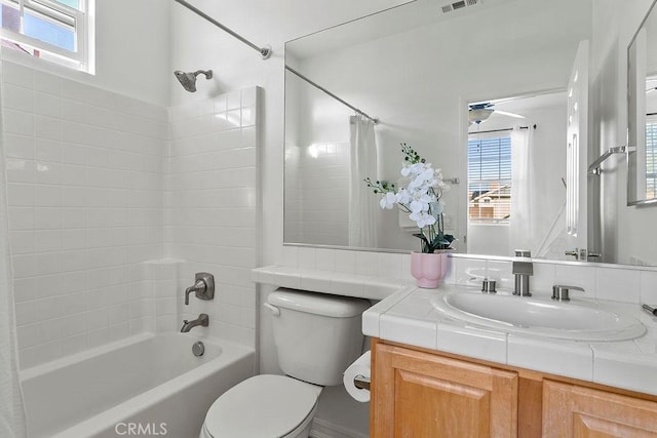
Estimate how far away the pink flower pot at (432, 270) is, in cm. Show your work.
Endpoints: (410, 269), (448, 269)
Actual span ≈ 13.8 cm
Span in pixels = 448 − 410 = 38 px
Focal length ≈ 340 px
Depth = focal length × actual span / span in pixels = 340 × 13.8 / 38 = 123.5 cm
